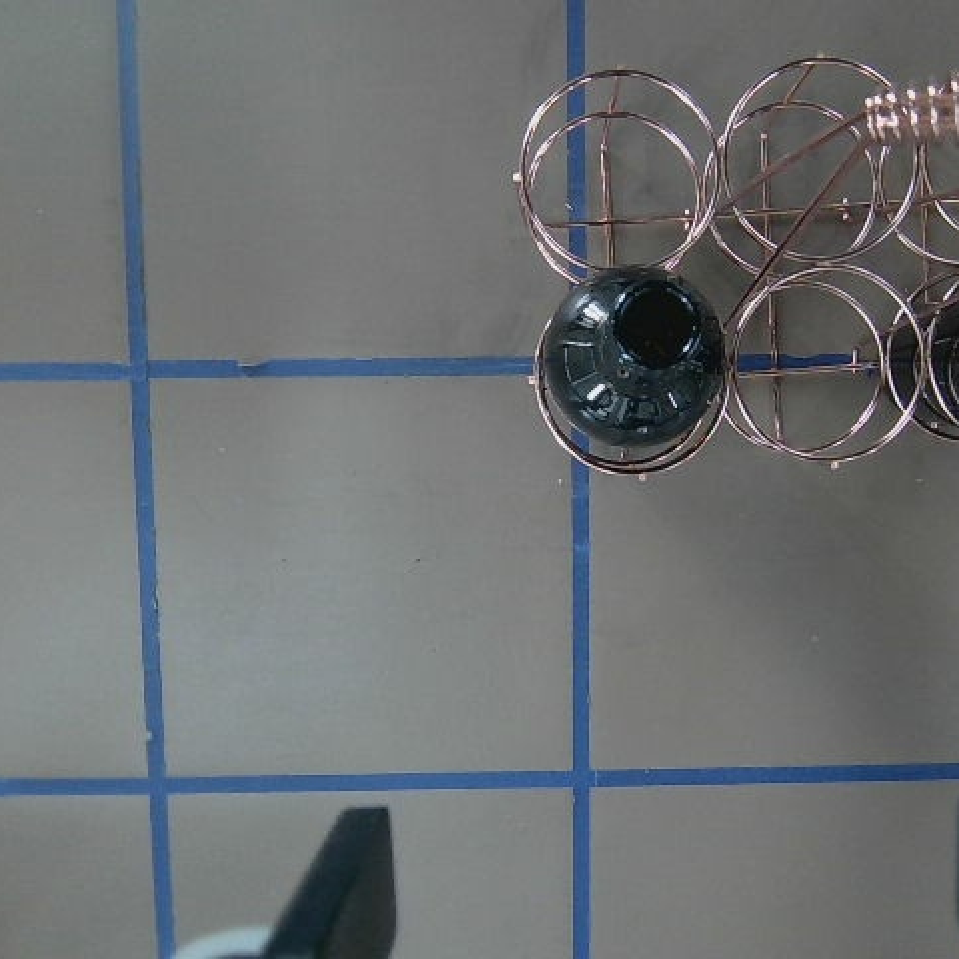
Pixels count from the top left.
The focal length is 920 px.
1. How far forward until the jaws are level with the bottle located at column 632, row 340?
112 millimeters.
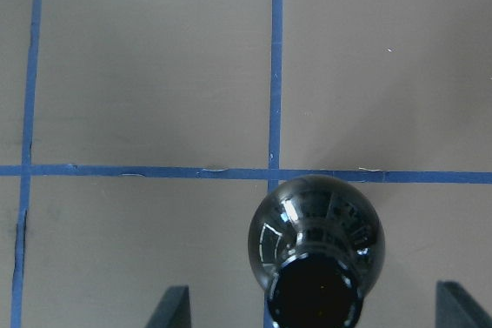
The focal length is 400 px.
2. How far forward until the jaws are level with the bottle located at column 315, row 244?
10 millimeters.
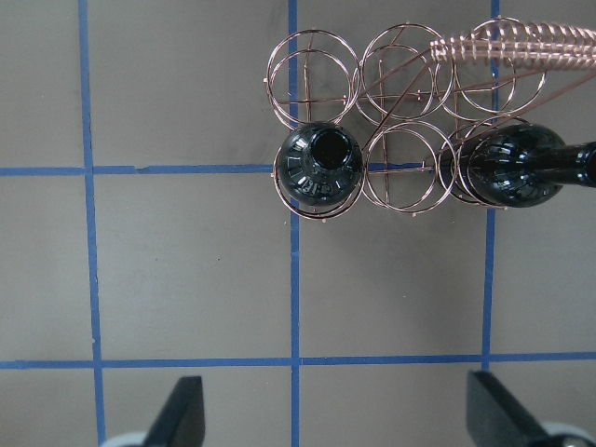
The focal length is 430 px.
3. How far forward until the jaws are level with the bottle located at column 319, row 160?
110 millimeters.
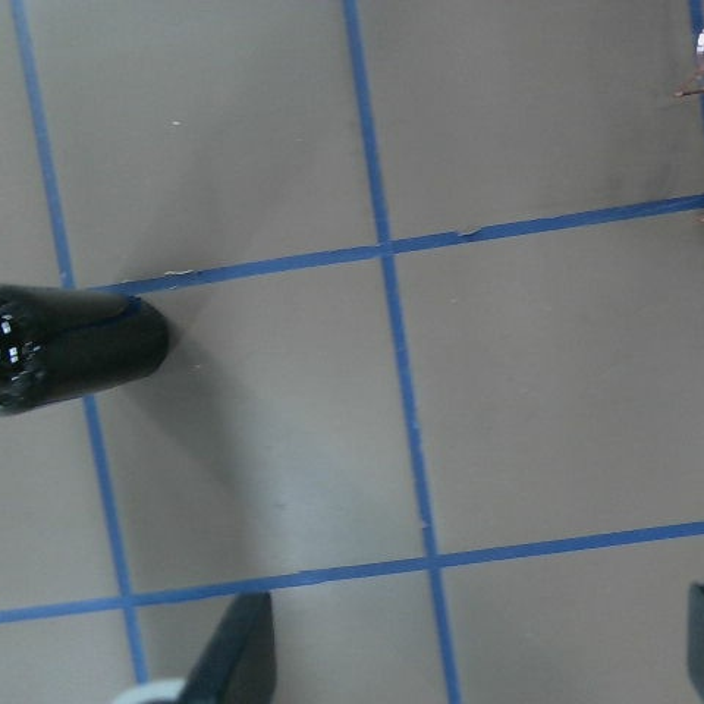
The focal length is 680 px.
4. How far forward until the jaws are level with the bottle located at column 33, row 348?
200 millimeters.
